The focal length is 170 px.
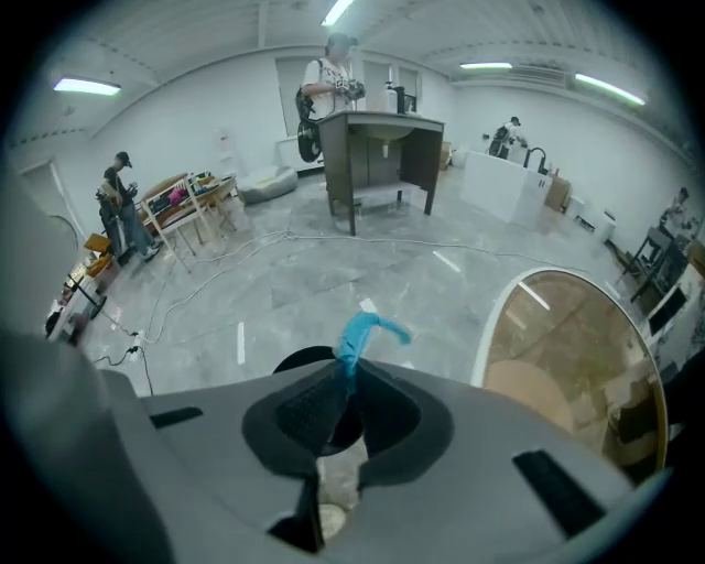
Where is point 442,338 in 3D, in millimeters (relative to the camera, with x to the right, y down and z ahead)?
(349, 228, 565)

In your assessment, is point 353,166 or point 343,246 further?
point 353,166

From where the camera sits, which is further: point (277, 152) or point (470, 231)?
point (277, 152)

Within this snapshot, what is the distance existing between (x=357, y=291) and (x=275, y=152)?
327.6 cm

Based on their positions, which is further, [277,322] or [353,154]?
[353,154]

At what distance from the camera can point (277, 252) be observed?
1.04 metres

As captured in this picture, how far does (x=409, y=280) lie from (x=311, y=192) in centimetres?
182.3

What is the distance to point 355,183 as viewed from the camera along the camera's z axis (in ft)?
4.21

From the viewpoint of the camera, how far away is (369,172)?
126.9cm

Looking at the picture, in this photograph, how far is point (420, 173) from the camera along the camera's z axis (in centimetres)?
117.2

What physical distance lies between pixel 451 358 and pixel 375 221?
41.06 inches

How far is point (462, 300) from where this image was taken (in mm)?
677

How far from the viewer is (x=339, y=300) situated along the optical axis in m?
0.73

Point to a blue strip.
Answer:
(358, 332)

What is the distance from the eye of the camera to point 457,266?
83.5 centimetres

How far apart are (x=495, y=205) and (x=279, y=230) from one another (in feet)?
6.75

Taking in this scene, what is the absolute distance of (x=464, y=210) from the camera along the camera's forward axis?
1.37 metres

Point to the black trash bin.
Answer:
(289, 360)

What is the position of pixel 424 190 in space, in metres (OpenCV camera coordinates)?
(0.614, -0.737, 1.210)
